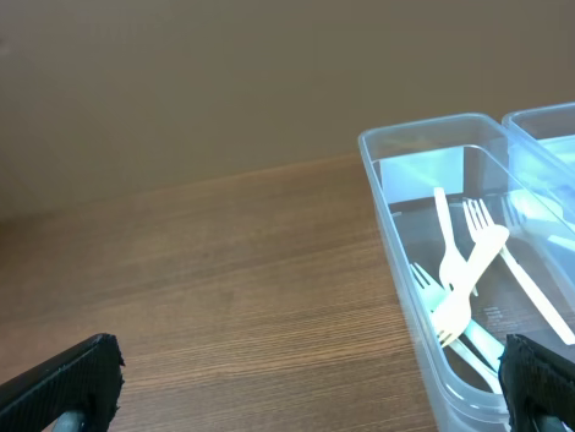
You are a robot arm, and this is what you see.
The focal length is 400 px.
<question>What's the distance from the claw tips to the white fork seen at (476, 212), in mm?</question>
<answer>364 mm</answer>
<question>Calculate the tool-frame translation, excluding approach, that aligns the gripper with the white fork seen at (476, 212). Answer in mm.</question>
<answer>right: 170 mm, down: 109 mm</answer>
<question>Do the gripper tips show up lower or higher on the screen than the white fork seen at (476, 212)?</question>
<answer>lower</answer>
